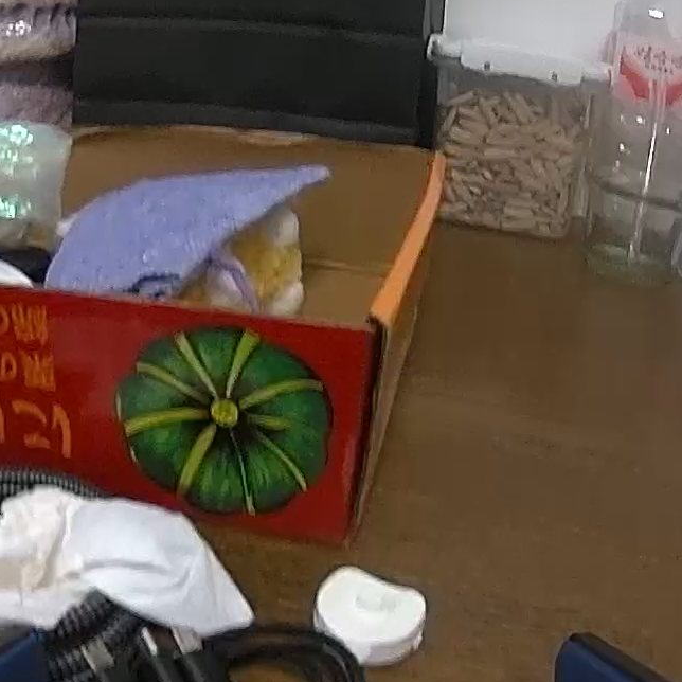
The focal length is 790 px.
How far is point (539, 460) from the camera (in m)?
0.275
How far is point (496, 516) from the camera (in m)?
0.246
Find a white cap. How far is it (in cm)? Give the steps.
Position in the image: (368, 612)
Edges: (315, 600), (420, 639)
Apparent size = sqrt((420 - 315)**2 + (639 - 600)**2) = 112 px
True size ~ 2.8 cm
Depth = focal length * true size / apparent size = 790 * 2.8 / 112 = 19.8 cm
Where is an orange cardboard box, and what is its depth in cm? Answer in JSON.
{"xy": [256, 420], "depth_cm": 20.5}
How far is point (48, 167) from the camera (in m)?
0.313
